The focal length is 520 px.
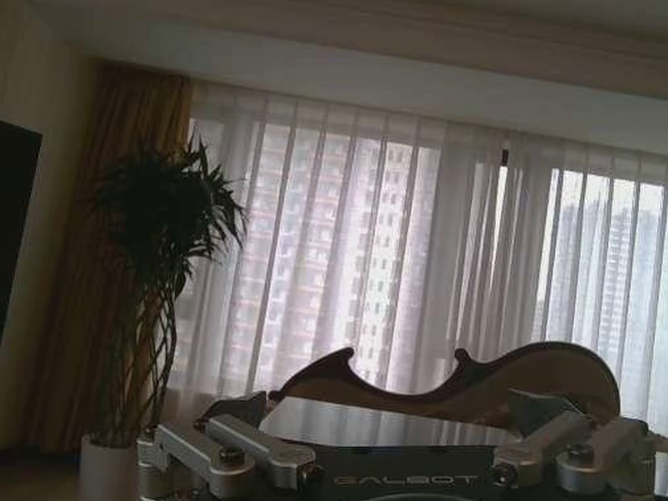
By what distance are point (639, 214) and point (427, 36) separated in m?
1.812

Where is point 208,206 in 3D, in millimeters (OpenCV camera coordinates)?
(-529, -187, 2266)

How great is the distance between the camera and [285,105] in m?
3.267

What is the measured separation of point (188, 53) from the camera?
9.100 feet

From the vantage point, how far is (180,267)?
246.8 cm

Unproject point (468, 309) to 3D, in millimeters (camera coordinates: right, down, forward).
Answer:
(807, 353, 3078)

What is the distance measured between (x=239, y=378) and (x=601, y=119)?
2.436 meters

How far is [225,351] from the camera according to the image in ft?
10.087

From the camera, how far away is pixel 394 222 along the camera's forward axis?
3153 mm

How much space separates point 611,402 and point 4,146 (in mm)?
2893

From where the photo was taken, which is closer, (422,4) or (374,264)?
(422,4)

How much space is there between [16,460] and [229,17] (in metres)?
2.524

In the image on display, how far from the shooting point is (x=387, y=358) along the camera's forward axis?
3.046m

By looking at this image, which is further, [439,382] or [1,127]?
[439,382]

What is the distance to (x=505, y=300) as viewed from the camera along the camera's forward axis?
3098mm

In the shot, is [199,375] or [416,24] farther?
[199,375]

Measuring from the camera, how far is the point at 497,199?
3185mm

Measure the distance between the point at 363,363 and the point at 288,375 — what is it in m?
0.448

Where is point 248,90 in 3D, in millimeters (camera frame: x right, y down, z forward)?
(-517, -972, 3275)

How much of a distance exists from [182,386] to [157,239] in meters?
1.108

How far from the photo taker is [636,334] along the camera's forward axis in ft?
9.961
